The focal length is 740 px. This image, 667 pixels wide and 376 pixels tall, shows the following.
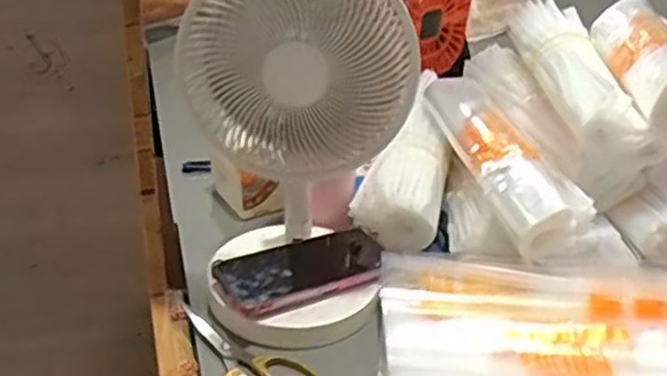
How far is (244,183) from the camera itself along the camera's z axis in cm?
81.5

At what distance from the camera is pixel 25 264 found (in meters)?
0.716

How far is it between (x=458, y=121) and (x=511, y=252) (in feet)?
0.650

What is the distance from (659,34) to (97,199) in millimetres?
580

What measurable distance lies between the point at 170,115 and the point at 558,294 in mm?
640

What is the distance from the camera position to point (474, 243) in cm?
74.6

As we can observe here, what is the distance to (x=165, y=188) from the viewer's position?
0.872 metres

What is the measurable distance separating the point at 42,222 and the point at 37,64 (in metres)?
0.155

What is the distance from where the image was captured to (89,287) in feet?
2.444

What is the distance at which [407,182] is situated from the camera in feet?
2.470

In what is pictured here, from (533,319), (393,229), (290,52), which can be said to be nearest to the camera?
(290,52)

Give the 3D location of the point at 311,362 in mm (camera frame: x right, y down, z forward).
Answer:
(-20, 156, 656)

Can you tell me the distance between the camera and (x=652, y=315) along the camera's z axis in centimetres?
67.9

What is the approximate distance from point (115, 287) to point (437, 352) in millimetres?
337

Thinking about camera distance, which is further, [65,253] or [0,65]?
[65,253]

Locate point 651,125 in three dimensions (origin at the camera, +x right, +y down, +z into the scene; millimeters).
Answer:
(289, -57, 683)

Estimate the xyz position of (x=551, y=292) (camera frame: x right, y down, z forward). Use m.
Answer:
(0.203, 0.097, 0.692)

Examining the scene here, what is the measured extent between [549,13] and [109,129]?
1.738 feet

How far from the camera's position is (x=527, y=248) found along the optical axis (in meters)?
0.694

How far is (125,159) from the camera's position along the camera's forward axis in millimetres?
686

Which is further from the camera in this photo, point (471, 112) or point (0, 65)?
point (471, 112)

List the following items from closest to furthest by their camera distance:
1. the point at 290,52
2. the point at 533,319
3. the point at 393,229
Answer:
the point at 290,52 → the point at 533,319 → the point at 393,229
